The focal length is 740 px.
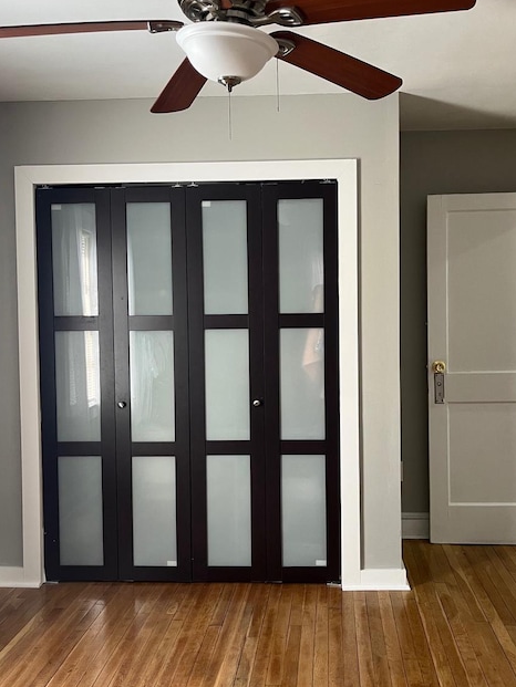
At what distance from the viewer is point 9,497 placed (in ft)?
13.1

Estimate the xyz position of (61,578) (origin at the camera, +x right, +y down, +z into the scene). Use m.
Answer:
(-1.05, 1.26, 4.01)

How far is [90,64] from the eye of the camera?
3285 millimetres

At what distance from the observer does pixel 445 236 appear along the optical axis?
446cm

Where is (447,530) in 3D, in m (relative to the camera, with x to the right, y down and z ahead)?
(1.17, 1.15, 4.52)

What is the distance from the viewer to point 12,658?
10.4ft

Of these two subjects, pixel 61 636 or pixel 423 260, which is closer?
pixel 61 636

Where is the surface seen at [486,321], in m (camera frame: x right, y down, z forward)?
(1.39, -0.13, 4.47)

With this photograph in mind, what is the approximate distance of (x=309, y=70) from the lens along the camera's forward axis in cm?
218

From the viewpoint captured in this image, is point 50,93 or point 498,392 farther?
point 498,392

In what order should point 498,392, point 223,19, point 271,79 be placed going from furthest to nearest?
point 498,392 > point 271,79 > point 223,19

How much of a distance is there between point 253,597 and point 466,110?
2.83 m

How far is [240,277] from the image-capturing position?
385 cm

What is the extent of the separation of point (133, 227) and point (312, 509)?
5.74ft

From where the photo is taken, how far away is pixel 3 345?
396 cm

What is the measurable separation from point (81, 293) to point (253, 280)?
35.9 inches

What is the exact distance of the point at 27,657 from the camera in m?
3.16

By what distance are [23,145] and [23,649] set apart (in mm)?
2458

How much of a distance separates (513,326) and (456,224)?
711 millimetres

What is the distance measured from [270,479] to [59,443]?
114 centimetres

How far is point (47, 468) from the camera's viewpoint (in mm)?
3988

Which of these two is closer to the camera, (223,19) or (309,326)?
(223,19)

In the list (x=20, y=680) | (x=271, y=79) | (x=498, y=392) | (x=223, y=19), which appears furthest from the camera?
(x=498, y=392)
